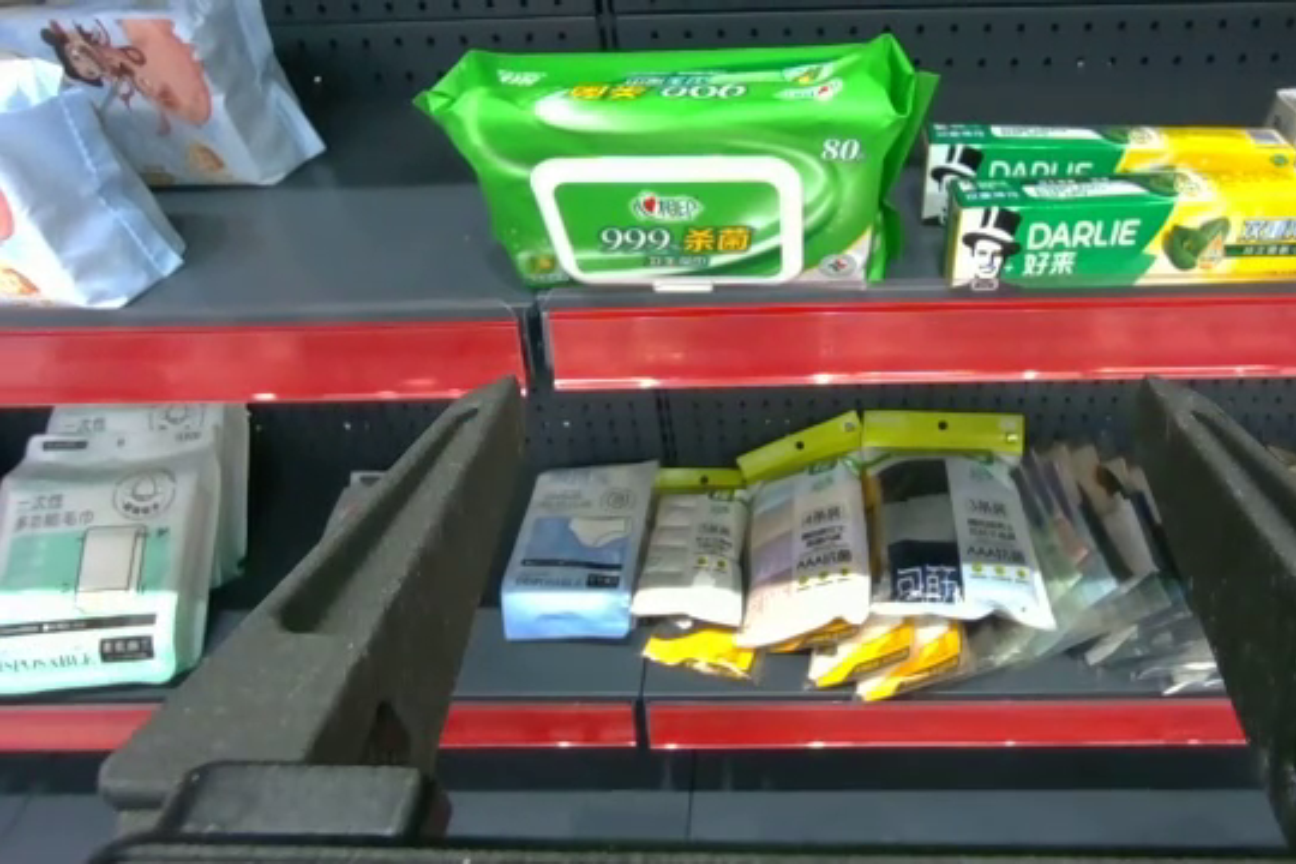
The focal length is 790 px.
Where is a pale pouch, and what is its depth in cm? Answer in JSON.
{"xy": [90, 248], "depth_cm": 39.5}
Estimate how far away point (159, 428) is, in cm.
77.7
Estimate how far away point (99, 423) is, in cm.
77.9
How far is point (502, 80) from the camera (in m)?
0.332
